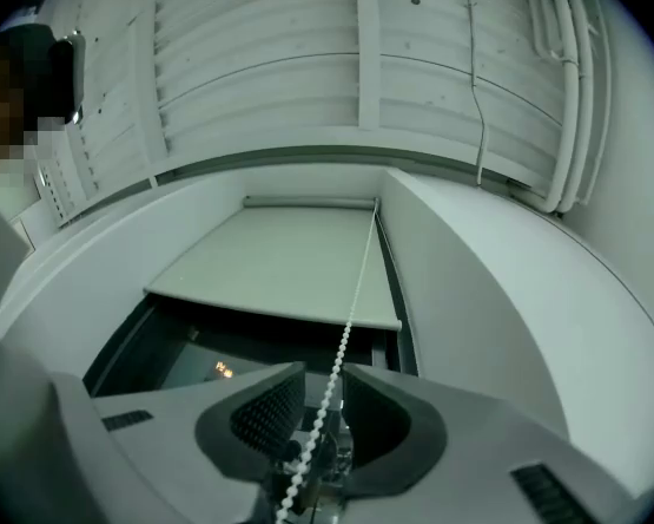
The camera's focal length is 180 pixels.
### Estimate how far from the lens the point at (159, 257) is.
Its depth is about 18.2 inches.

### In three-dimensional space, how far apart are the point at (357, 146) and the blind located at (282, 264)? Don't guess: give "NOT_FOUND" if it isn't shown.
Estimated: 37.0 inches.

